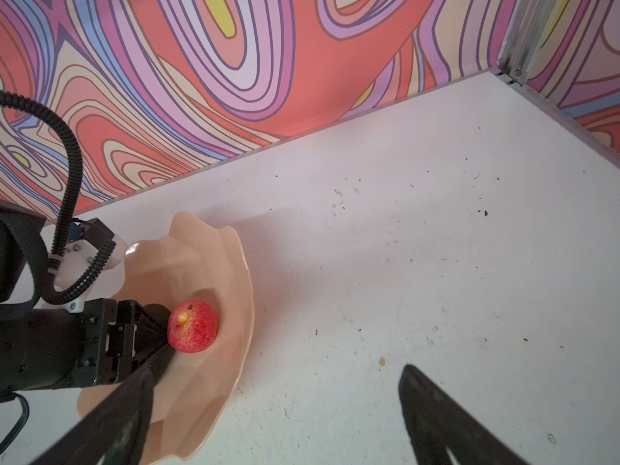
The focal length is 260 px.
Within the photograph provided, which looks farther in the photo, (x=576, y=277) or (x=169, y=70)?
(x=169, y=70)

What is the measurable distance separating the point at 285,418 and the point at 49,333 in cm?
22.9

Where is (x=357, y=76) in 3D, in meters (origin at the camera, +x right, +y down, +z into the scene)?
(0.081, -0.266, 0.486)

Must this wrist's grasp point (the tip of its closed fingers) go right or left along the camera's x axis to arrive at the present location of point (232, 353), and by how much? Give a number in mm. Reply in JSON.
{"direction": "left", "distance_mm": 76}

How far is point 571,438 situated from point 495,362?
0.06 meters

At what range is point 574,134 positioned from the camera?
394 mm

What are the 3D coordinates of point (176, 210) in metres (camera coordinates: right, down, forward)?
(-0.259, -0.039, 0.469)

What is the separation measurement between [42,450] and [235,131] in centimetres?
53.6

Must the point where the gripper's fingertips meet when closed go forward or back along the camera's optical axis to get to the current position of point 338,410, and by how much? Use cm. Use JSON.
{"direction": "forward", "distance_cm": 16.9}

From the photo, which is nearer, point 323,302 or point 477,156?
point 323,302

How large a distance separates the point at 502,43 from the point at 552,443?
548 mm

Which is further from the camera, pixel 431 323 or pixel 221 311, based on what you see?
pixel 221 311

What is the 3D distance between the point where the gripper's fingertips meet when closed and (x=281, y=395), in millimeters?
215

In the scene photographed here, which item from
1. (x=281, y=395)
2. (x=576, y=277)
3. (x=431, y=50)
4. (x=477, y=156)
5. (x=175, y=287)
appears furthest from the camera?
(x=431, y=50)

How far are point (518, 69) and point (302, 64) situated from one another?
14.94 inches

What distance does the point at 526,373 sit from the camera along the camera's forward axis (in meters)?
0.26

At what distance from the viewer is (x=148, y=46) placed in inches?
15.27

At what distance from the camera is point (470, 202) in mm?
364

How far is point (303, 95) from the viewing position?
1.608ft

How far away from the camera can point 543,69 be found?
19.23 inches

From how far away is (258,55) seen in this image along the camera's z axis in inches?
16.86

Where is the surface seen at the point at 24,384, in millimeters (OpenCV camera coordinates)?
(-223, 112, 173)

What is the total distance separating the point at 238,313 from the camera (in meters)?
0.32

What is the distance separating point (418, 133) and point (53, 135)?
674 millimetres

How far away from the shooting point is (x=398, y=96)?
1.742 ft

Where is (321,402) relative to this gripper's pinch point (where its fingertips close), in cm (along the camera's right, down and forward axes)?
(2.4, 11.1, 17.5)

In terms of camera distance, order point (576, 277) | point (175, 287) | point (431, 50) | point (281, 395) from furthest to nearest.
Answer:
point (431, 50), point (175, 287), point (576, 277), point (281, 395)
